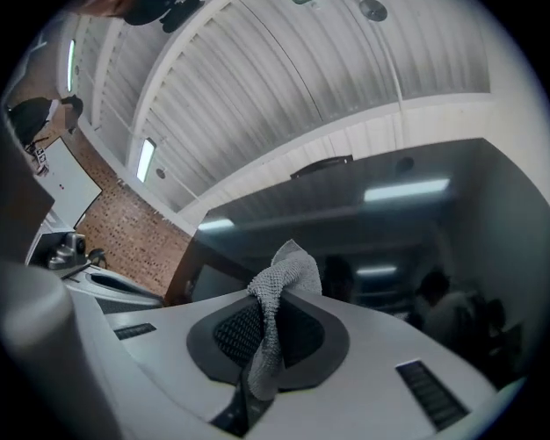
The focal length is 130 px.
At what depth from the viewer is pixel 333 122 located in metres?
1.279

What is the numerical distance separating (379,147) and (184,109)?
9.139 ft

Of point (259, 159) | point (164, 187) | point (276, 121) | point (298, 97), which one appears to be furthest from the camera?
point (164, 187)

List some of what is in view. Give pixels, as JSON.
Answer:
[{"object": "cloth", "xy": [278, 290]}]

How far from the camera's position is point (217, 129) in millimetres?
1589

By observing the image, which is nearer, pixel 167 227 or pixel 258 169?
pixel 258 169

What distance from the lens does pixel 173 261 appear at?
2857 mm

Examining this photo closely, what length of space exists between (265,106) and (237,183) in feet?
4.432

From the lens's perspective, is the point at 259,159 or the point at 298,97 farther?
the point at 259,159

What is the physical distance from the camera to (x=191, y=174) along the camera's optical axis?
2.271 metres

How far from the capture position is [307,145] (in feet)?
5.223

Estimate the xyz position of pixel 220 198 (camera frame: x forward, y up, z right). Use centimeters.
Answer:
(266.9, 44.6, -114.7)

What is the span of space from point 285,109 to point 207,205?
8.209 feet

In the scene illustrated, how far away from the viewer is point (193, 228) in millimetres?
3621

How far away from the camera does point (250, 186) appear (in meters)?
2.310

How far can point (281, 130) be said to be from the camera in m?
1.530

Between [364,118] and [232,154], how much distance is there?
187.5 centimetres

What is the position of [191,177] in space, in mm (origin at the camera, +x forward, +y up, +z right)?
(2340, 848, -1697)
